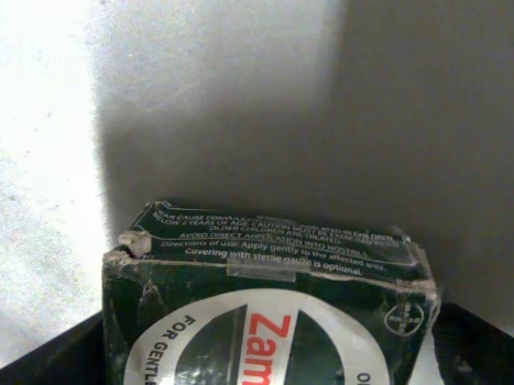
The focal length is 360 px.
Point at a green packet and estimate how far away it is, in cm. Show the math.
Position in the image: (266, 306)
Edges: (104, 299), (438, 299)
Apparent size = 438 - 104 = 334 px
Actual size ≈ 6.1 cm
Depth = focal length · actual size / apparent size = 360 · 6.1 / 334 = 6.6 cm
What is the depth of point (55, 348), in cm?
6.8
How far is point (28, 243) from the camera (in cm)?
8.5
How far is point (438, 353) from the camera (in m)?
0.093
